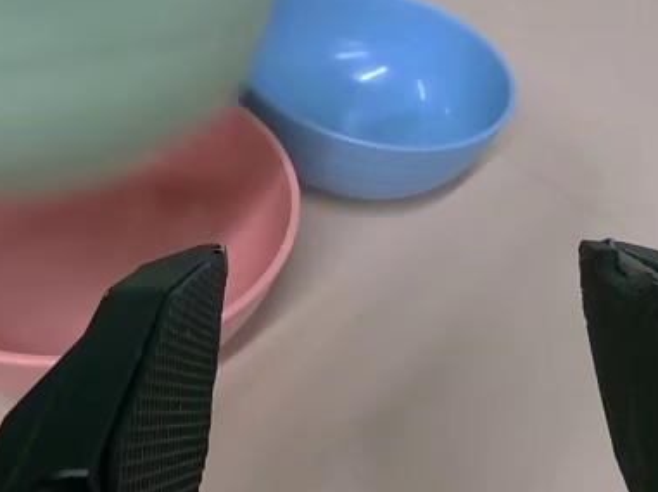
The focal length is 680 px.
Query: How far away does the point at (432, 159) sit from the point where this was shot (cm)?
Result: 27.8 centimetres
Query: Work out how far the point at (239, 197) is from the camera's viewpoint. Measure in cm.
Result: 26.4 centimetres
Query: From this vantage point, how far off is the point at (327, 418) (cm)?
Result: 24.5 centimetres
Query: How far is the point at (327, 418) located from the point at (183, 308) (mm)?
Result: 174 millimetres
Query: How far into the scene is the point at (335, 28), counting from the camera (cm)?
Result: 34.3 centimetres
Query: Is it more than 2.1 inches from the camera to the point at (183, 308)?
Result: Yes
